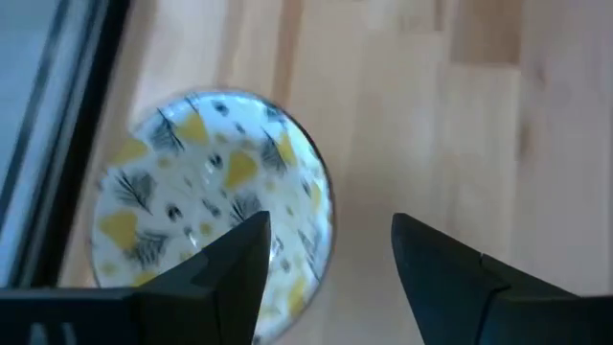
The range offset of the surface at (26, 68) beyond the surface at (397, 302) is 80 millimeters.
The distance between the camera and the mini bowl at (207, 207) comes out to 182 millimeters.
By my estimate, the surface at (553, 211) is 152 millimeters from the camera.
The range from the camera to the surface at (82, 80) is 216 millimeters.
